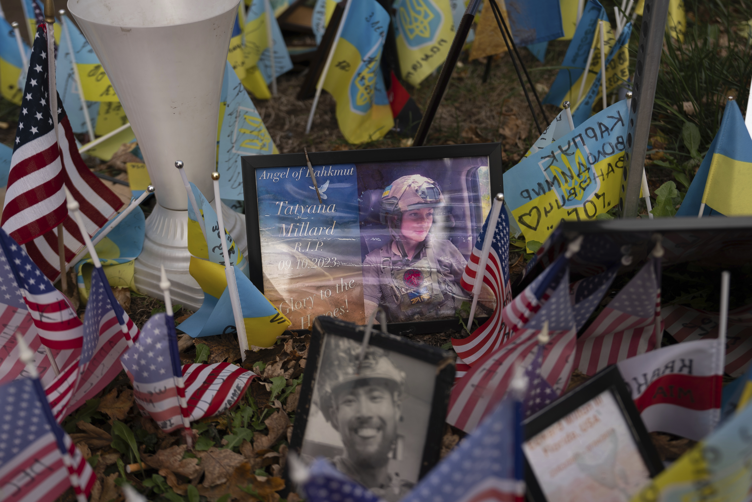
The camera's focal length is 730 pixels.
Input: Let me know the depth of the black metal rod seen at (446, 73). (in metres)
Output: 1.060 metres
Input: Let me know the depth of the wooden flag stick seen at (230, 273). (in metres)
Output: 0.817 metres
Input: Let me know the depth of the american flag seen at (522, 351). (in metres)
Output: 0.725 metres
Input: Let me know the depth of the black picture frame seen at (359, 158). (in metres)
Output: 0.939 metres
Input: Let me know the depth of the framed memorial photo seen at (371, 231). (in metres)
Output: 0.927 metres
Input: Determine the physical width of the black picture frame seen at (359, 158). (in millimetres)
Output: 327 millimetres
